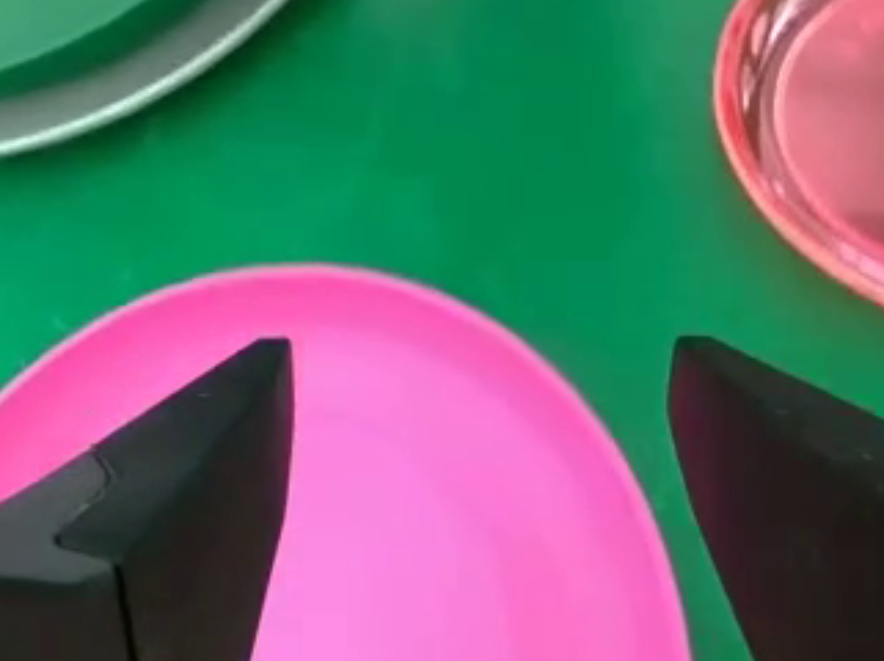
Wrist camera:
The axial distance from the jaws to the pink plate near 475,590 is 0.065 m.
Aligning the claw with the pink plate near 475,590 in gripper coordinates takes 0.007 m to the right and 0.088 m down.
